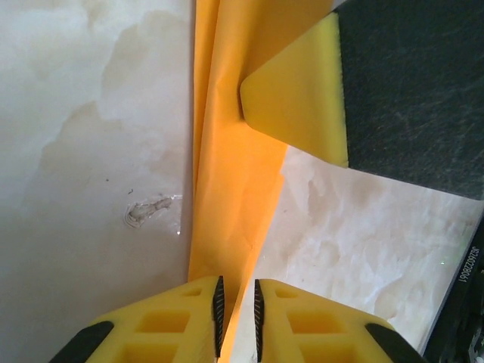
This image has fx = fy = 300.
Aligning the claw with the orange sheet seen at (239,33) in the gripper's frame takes 0.0 centimetres left and 7.4 centimetres up.
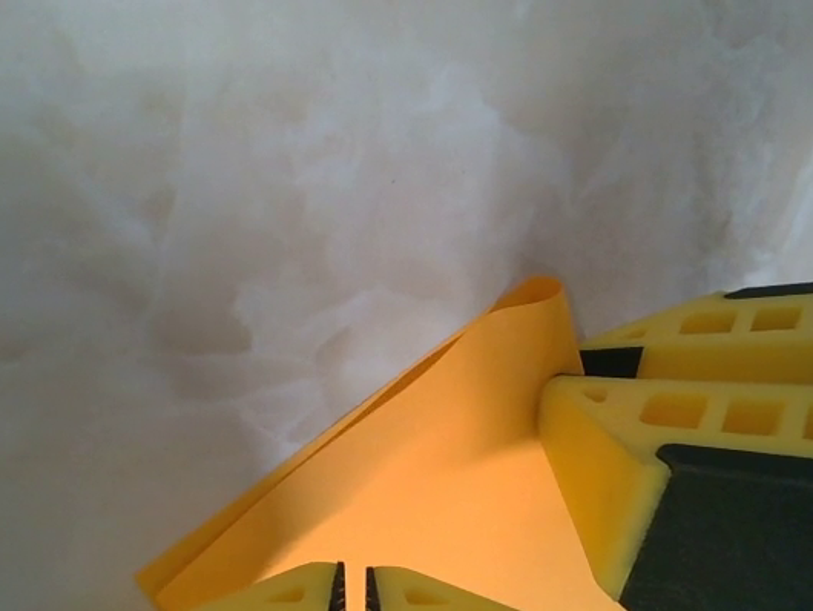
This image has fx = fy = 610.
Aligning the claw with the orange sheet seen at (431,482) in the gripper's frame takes 1.5 centimetres right and 0.0 centimetres up.
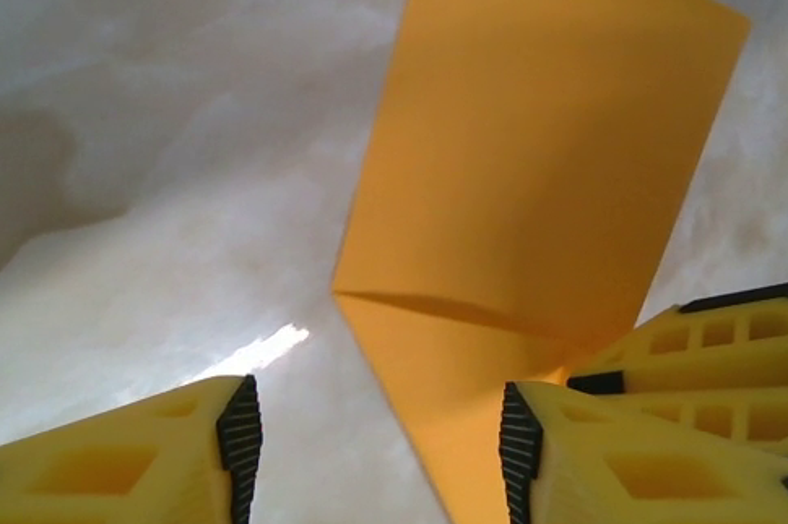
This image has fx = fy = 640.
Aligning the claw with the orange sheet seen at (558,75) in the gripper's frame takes 5.0 centimetres right and 1.9 centimetres up.
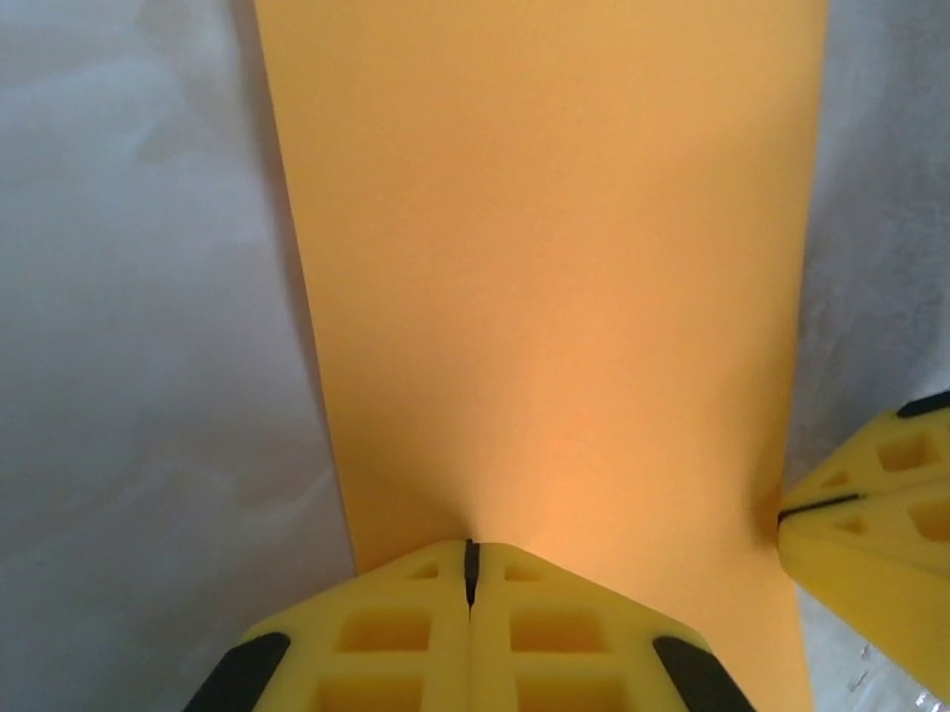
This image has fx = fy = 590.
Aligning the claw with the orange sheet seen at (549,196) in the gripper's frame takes 1.2 centimetres right and 5.5 centimetres up.
